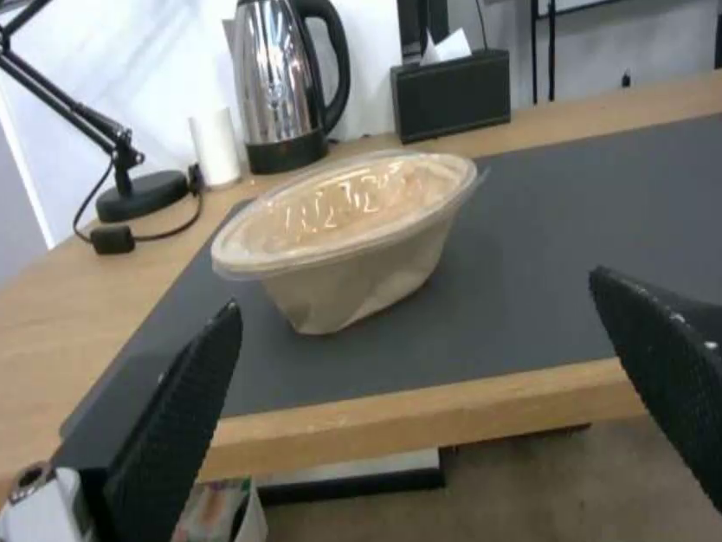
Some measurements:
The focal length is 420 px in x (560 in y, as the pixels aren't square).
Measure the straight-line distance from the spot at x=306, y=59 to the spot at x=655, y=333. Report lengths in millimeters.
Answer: 720 millimeters
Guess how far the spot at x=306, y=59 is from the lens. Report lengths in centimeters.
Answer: 72.9 centimeters
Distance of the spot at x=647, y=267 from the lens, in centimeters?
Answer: 30.3 centimeters
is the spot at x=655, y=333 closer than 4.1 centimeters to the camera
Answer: no
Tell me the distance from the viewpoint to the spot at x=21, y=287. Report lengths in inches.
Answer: 21.5 inches
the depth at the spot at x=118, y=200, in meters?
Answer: 0.705 meters
